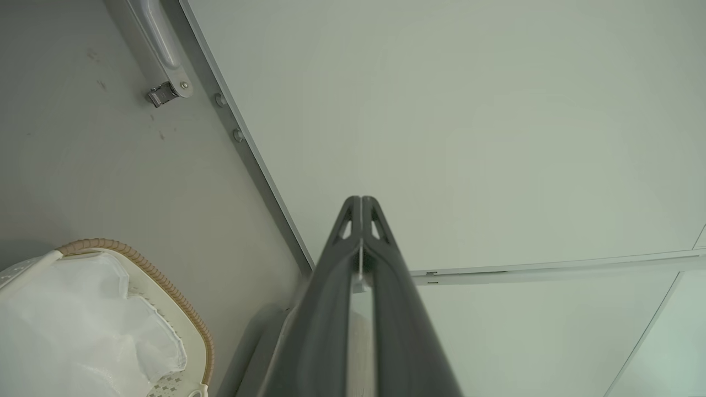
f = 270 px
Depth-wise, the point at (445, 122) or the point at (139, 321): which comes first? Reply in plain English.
Pretty sure it's the point at (139, 321).
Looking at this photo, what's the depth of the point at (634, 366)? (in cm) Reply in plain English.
Its depth is about 91.4 cm.
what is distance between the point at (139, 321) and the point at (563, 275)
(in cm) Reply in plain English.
Just about 101.4 cm.
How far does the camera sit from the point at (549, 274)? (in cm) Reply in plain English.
It's 77.3 cm away.
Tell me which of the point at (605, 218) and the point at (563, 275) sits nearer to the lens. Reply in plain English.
The point at (605, 218) is the nearer one.
